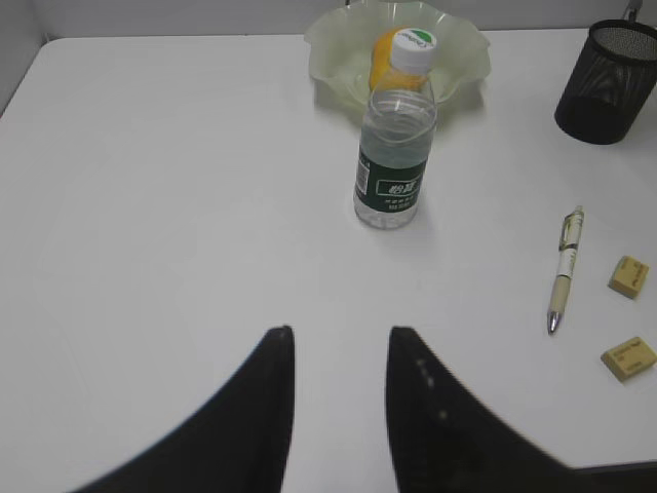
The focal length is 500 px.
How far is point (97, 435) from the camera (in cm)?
32.8
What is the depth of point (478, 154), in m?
0.527
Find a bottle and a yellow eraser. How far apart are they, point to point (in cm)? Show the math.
Bottle: at (400, 117), depth ≈ 36.6 cm
Yellow eraser: at (632, 356), depth ≈ 36.3 cm
Offset across the image ≈ 23.8 cm
Depth offset = 36.6 - 36.3 = 0.3 cm
Total distance = √(offset across the image² + depth offset²) = √(23.8² + 0.3²) = 23.8 cm
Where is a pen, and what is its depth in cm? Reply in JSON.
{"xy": [571, 230], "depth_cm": 44.3}
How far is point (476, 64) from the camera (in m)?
0.565
